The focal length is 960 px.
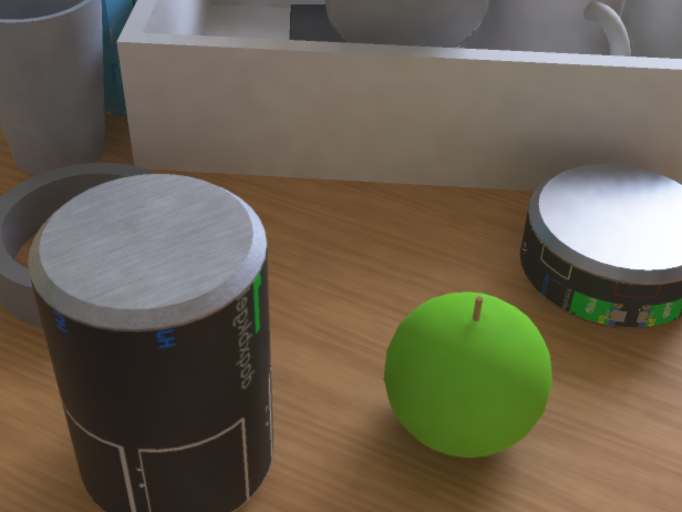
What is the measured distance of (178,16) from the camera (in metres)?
0.551

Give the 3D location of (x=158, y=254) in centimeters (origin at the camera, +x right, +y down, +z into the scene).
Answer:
(-5.6, 0.0, 29.0)

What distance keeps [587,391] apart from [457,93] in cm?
15.9

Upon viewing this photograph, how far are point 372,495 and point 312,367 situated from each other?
6.9 cm

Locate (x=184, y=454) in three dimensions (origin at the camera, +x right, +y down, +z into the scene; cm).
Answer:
(-5.1, 6.5, 31.2)

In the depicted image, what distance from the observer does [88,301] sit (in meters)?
0.274

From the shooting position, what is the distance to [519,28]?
0.515m

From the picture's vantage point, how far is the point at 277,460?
14.49 inches

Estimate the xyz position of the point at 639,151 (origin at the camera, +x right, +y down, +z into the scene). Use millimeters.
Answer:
(150, -53, 485)

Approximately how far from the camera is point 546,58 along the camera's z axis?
1.507 feet

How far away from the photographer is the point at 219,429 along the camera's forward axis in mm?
312

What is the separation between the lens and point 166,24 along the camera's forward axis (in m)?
0.522

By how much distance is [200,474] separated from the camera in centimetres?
32.1

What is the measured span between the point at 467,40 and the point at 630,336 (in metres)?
0.210

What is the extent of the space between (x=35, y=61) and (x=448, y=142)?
0.675 feet

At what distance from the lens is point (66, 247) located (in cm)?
29.2
